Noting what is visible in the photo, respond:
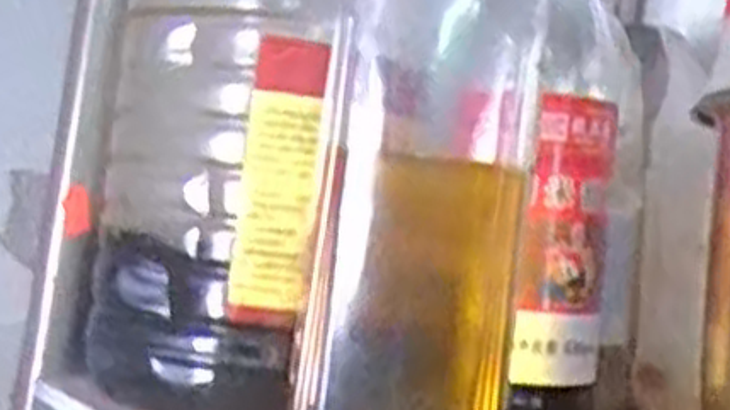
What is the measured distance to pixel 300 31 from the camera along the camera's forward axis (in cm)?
45.2

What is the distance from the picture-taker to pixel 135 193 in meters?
0.474

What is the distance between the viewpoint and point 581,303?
475 millimetres

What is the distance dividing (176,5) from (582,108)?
6.57 inches

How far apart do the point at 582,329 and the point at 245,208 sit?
0.477ft

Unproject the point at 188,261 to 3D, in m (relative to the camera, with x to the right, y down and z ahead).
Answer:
(-0.068, 0.021, 0.452)

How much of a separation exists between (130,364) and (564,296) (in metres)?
0.174

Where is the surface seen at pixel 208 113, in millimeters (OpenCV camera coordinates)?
(-61, -36, 459)

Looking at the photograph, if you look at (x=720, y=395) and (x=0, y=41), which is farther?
(x=0, y=41)

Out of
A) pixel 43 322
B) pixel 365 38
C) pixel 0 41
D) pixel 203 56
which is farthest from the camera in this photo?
pixel 0 41

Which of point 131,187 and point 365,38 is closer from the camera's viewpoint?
point 365,38

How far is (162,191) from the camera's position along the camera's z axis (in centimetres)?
47.1

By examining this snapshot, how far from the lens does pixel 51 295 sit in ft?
1.730

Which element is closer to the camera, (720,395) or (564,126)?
(720,395)

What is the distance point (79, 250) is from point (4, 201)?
6.0cm

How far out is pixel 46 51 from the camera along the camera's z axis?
26.88 inches

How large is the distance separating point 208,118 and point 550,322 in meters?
0.157

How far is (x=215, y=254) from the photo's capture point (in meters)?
0.448

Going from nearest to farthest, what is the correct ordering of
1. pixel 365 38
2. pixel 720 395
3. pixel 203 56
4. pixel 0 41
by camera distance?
pixel 720 395, pixel 365 38, pixel 203 56, pixel 0 41

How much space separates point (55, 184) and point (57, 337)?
0.068 meters

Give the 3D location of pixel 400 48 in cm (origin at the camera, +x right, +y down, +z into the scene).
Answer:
(1.3, -5.7, 42.9)

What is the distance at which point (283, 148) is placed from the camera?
0.438m

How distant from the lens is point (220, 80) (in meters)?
0.453
